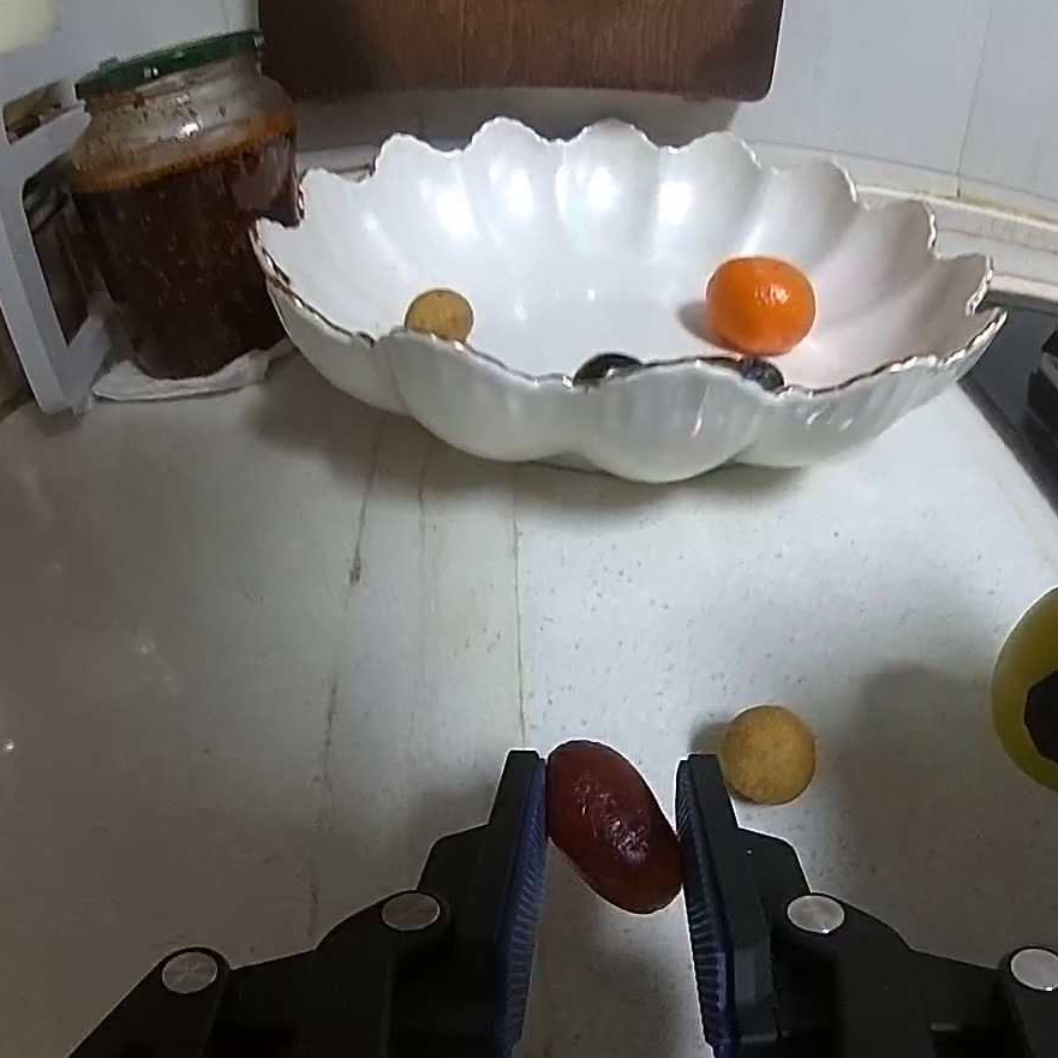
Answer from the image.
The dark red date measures 18 millimetres across.
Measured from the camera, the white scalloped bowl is 190 millimetres away.
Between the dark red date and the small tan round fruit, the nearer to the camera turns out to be the dark red date.
